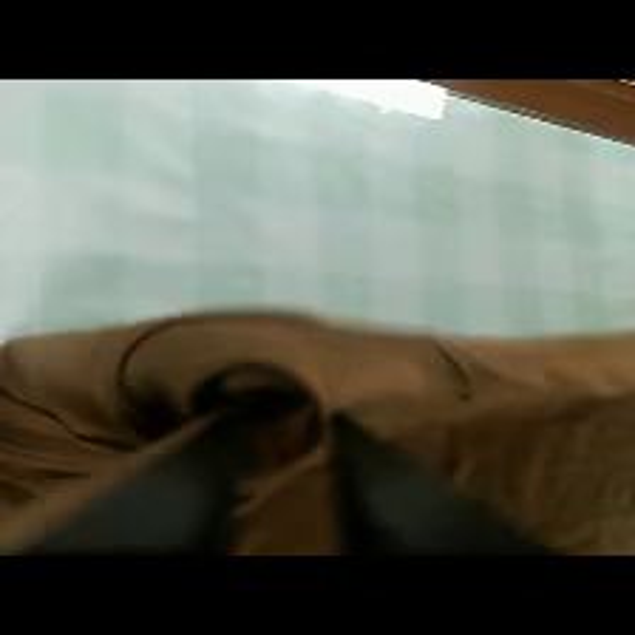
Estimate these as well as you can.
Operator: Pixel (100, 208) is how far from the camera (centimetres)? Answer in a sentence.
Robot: Looking through the camera, pixel (100, 208) is about 32 centimetres away.
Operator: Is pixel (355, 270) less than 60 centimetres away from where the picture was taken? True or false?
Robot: True.
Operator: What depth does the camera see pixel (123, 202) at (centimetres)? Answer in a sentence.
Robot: Looking through the camera, pixel (123, 202) is about 33 centimetres away.
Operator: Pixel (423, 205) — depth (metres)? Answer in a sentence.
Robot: The estimated depth of pixel (423, 205) from the camera is 0.43 metres.
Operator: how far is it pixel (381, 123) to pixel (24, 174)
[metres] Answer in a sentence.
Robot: The real-world distance between pixel (381, 123) and pixel (24, 174) is approximately 0.21 metres.
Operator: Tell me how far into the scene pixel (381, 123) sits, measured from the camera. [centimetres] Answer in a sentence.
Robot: Looking through the camera, pixel (381, 123) is about 41 centimetres away.
